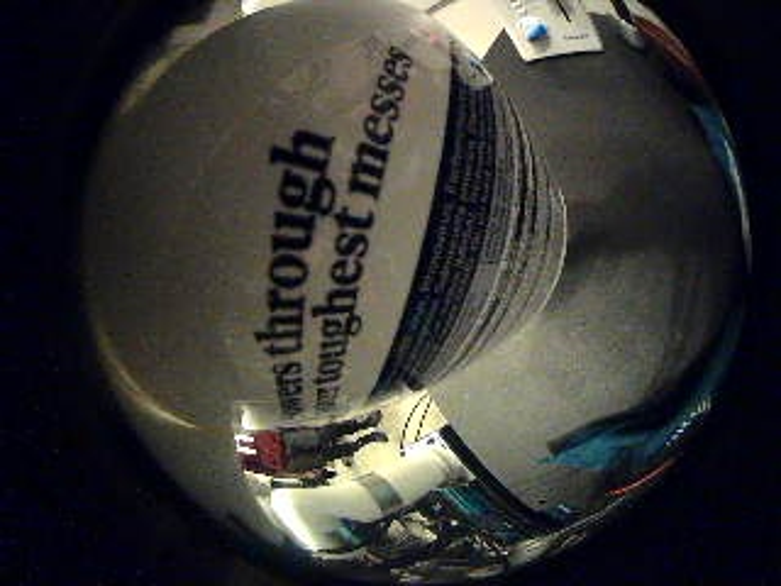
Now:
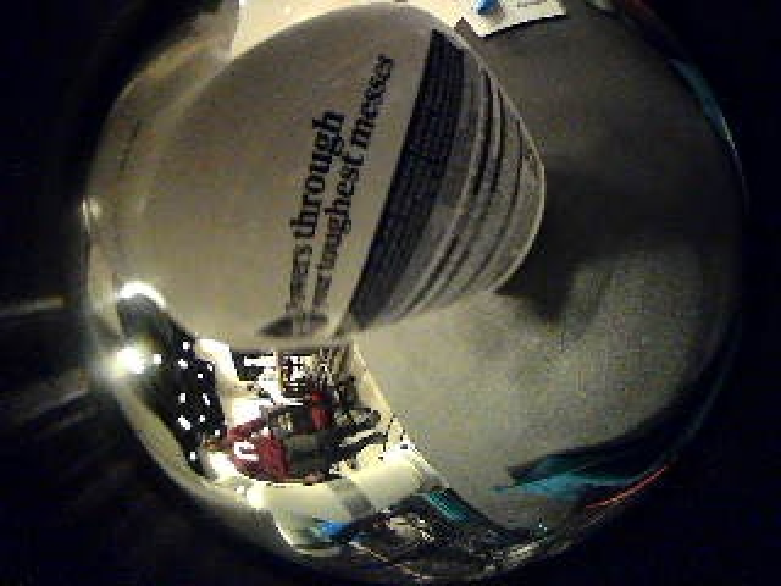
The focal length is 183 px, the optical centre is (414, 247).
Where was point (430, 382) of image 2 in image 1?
[483, 370]
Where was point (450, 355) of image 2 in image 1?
[504, 345]
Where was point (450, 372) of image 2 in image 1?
[503, 360]
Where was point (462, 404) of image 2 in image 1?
[513, 387]
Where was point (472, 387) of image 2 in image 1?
[523, 370]
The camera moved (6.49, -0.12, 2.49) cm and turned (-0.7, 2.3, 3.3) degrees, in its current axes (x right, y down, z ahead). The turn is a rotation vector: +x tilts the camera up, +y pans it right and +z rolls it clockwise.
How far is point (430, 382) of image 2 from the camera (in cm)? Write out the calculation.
In image 1: (483, 370)
Lens distortion: too large to triangulate
Depth ~ 16.2 cm
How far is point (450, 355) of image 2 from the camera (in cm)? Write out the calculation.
In image 1: (504, 345)
Lens distortion: too large to triangulate
Depth ~ 15.5 cm
